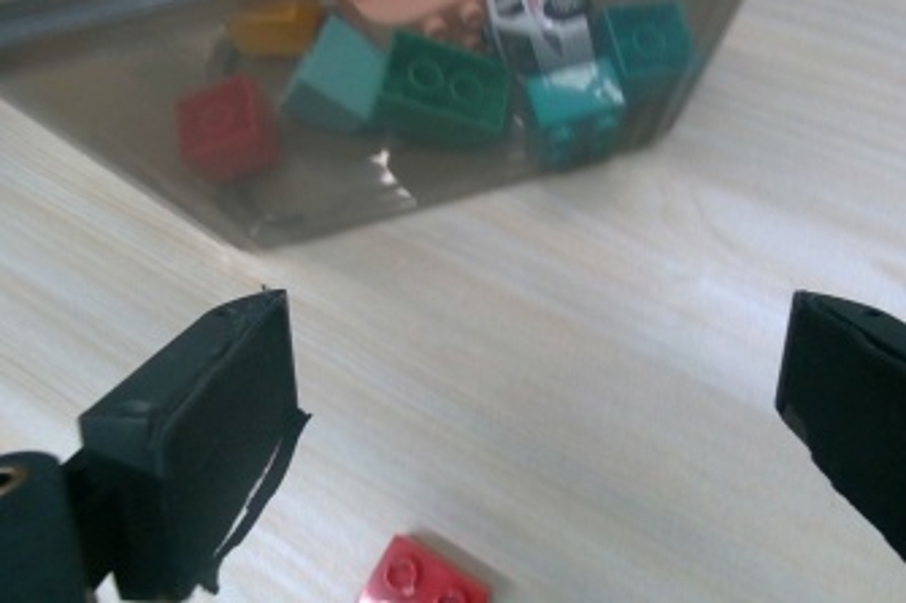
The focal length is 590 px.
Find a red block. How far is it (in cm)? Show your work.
Pixel: (225, 117)
Edge pixels: (179, 146), (274, 114)
Apparent size = √((274 - 179)² + (146 - 114)²) = 100 px
Physical size ≈ 2.7 cm
Distance = focal length · physical size / apparent size = 590 · 2.7 / 100 = 15.9 cm
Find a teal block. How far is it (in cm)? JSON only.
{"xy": [336, 79], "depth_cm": 14.7}
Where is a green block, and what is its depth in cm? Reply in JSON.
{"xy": [645, 39], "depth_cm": 17.3}
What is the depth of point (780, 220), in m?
0.221
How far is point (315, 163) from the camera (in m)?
0.180
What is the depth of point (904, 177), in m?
0.224
